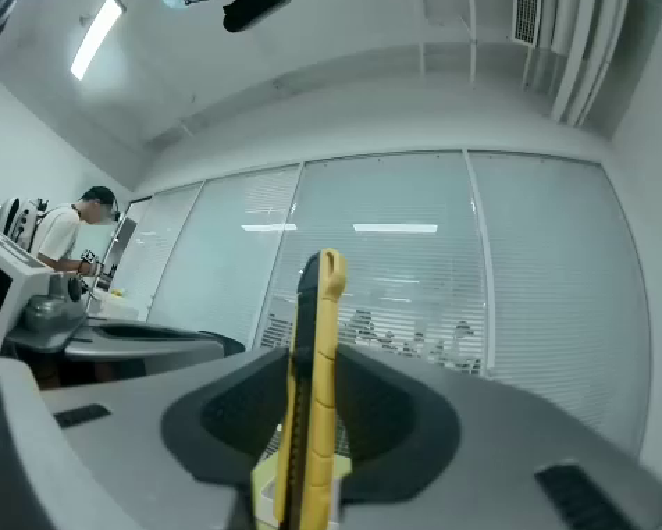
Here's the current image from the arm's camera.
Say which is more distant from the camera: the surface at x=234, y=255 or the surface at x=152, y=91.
the surface at x=152, y=91
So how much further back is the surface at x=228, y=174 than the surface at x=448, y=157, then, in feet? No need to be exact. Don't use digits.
two feet
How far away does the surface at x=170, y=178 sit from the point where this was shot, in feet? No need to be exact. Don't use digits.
seven feet
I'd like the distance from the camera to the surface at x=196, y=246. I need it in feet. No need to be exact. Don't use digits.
five feet
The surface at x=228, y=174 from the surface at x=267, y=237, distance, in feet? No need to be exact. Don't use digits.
three feet
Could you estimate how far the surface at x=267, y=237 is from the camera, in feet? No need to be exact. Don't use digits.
four feet
